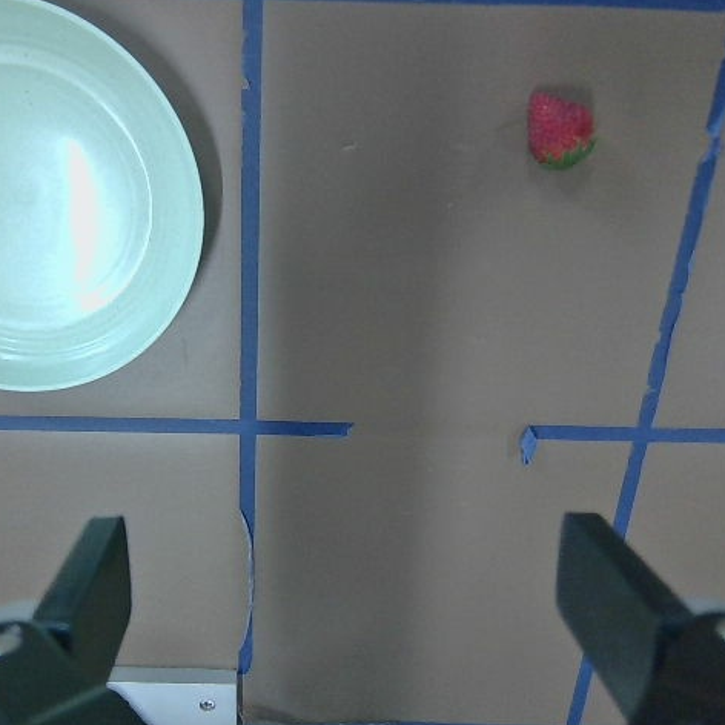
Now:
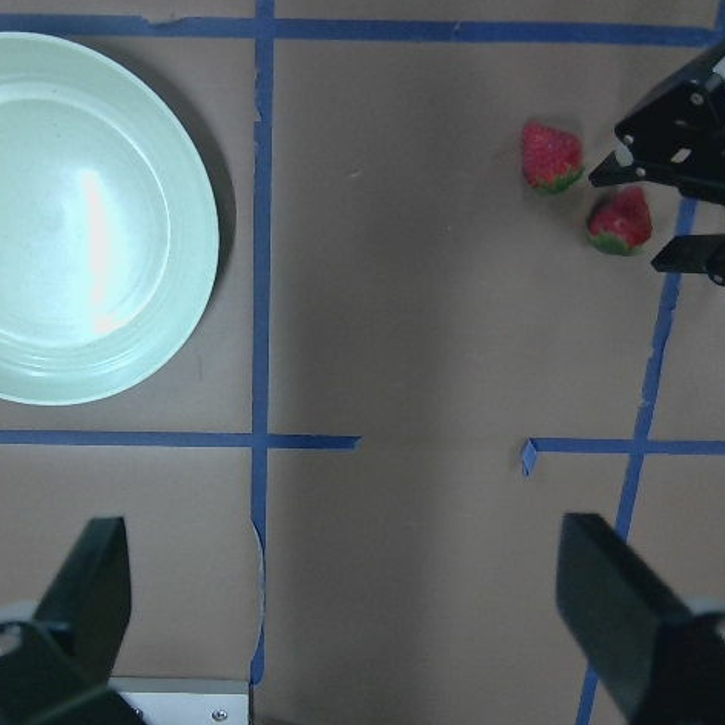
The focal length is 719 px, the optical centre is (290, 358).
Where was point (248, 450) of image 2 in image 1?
[235, 437]
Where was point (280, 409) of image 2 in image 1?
[269, 394]
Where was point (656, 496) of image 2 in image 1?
[659, 485]
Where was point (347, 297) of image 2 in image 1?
[341, 278]
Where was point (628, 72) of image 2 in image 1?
[643, 39]
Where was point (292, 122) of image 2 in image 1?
[282, 90]
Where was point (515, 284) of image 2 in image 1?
[517, 265]
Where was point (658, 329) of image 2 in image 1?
[666, 313]
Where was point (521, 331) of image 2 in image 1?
[523, 314]
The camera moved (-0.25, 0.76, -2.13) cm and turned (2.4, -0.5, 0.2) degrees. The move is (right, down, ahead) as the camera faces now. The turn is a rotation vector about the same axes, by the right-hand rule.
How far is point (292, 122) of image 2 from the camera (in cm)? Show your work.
In image 1: (282, 90)
Lens distortion: small
With the camera's turn undone = (282, 90) rotated by (-2.4, 0.5, -0.2) degrees = (287, 124)
Disparity in x = 287 - 292 = -5 px, too small to triangulate
Depth ~ 38.9 cm
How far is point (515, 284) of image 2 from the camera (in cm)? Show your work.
In image 1: (517, 265)
Lens distortion: small
With the camera's turn undone = (517, 265) rotated by (-2.4, 0.5, -0.2) degrees = (523, 294)
Disparity in y = 294 - 284 = 10 px
Pixels from centre = 294 - 358 = -64 px
Depth = (focal length * move down - pixels from centre * move ahead) / disparity = (719 * 0.76 - (-64) * (-2.13)) / 10 = (546.44 - 136.32) / 10 = 410.12 / 10 = 41.0 cm
